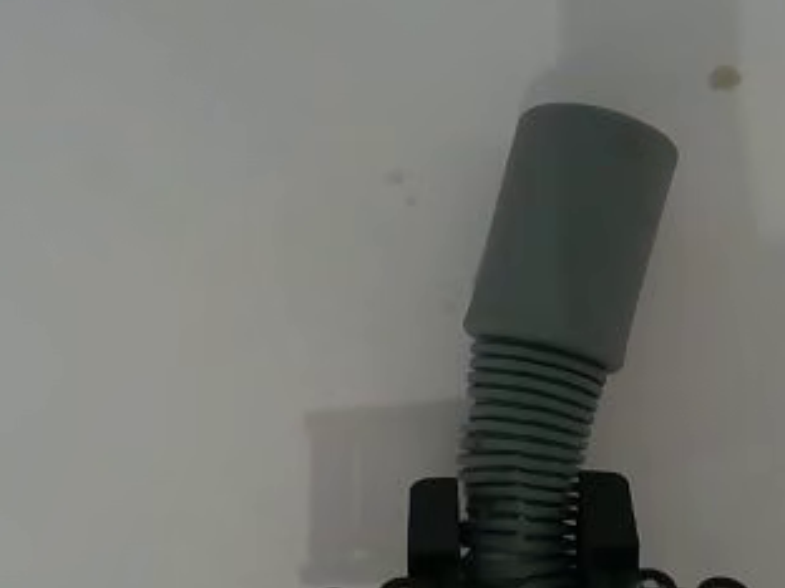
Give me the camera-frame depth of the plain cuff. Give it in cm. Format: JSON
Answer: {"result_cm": 15.8}
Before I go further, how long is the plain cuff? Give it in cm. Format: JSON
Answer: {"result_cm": 3.9}
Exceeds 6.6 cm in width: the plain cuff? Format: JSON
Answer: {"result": false}
